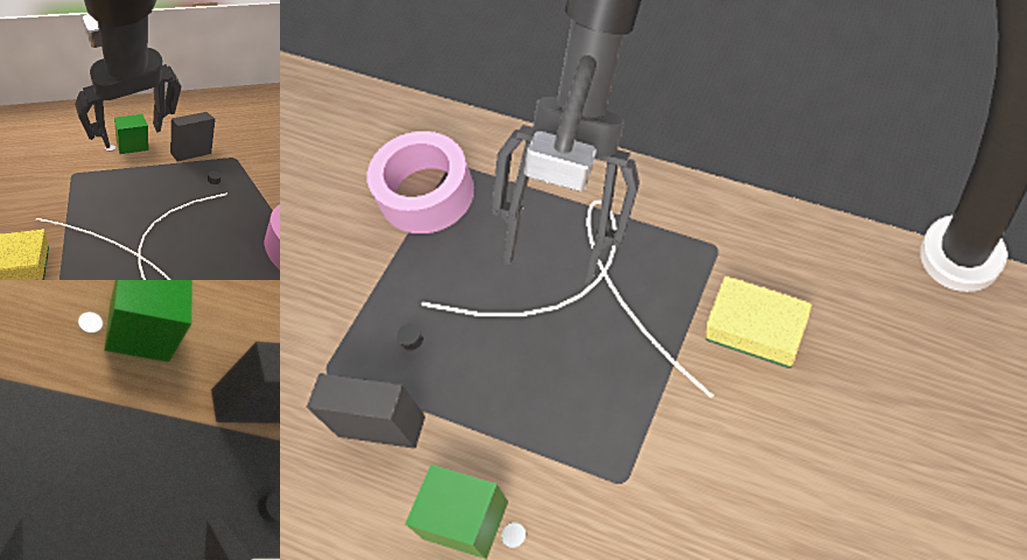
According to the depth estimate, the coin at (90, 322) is 34.7 centimeters from the camera.
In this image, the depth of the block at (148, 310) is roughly 29.1 centimeters.
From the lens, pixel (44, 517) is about 27.5 centimeters away.
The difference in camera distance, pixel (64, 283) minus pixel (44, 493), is 7.8 centimeters.
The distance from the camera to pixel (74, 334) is 34.1 centimeters.
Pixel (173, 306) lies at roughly 29.8 centimeters from the camera.
